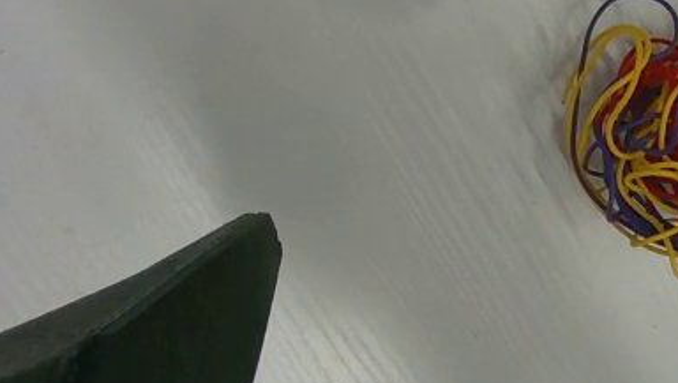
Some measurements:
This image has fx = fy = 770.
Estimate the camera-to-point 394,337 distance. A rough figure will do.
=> approx. 29 cm
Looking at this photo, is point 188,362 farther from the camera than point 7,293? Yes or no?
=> no
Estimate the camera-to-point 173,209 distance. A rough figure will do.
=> approx. 28 cm
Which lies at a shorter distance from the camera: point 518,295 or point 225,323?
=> point 225,323
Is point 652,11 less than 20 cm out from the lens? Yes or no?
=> no
